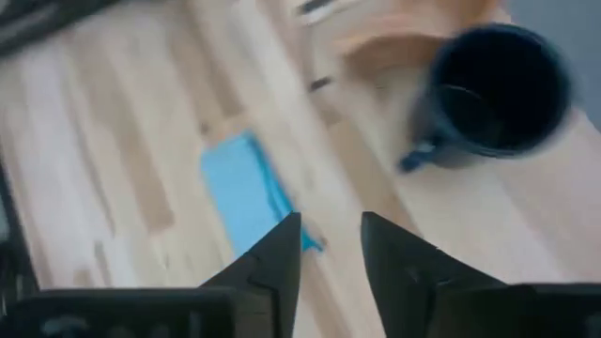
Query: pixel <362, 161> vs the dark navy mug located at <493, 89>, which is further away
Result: pixel <362, 161>
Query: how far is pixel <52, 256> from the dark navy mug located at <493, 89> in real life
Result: 639 mm
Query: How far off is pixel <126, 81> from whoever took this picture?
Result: 517 mm
